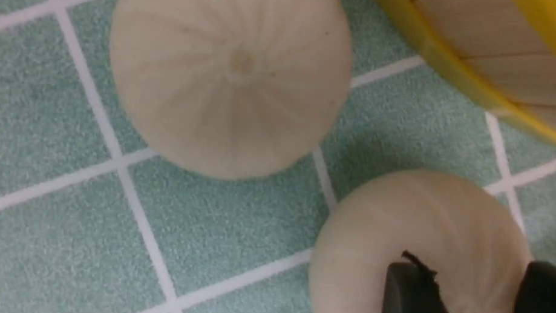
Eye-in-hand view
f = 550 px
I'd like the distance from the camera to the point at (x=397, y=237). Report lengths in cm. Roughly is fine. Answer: Roughly 12 cm.
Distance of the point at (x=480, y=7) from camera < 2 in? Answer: no
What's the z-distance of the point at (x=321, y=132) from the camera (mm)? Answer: Roughly 115 mm.
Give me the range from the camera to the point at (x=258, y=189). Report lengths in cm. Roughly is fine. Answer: Somewhere near 14 cm.
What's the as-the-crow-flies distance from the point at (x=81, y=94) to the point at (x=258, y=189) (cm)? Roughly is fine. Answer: 5 cm
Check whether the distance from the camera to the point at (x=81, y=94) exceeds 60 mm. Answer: yes
